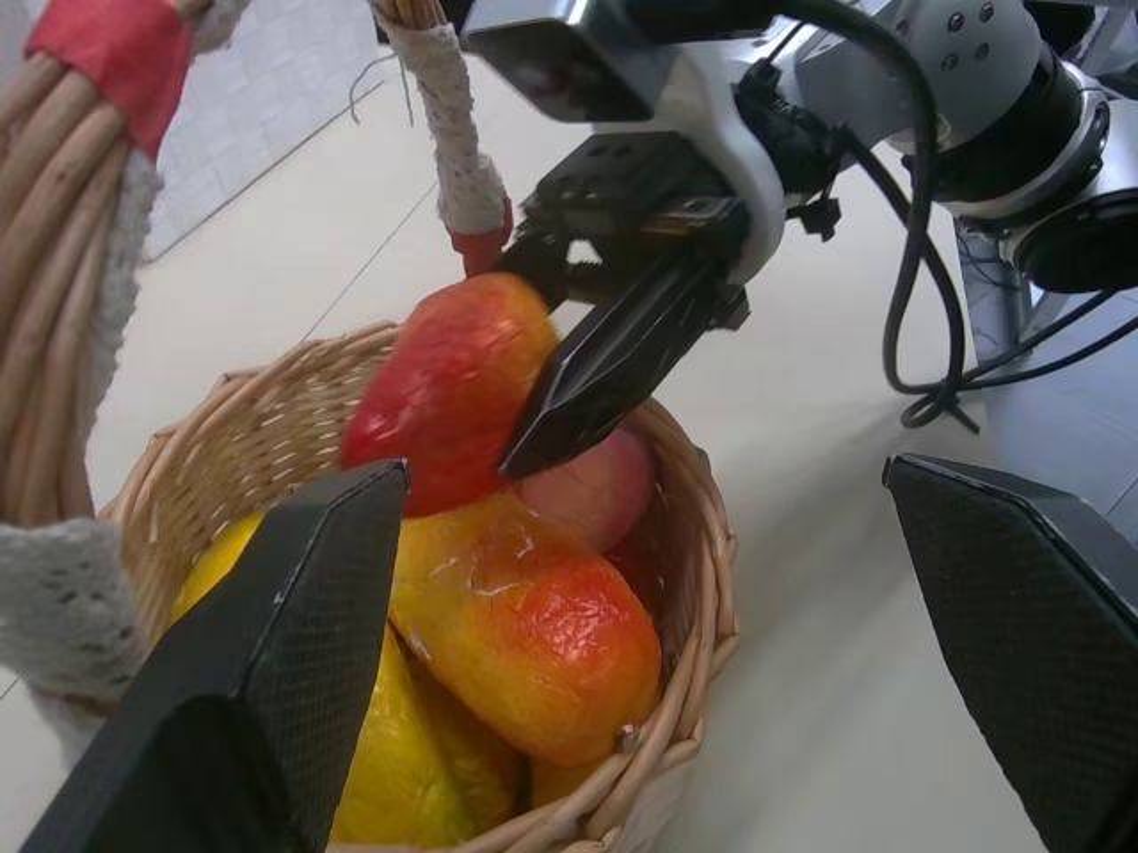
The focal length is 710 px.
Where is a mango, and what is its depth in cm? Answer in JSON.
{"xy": [516, 613], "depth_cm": 18.4}
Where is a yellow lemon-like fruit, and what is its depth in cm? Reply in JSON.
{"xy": [216, 555], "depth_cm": 25.9}
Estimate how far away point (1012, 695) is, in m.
0.074
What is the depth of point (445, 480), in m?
0.170
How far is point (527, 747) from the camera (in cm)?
17.6
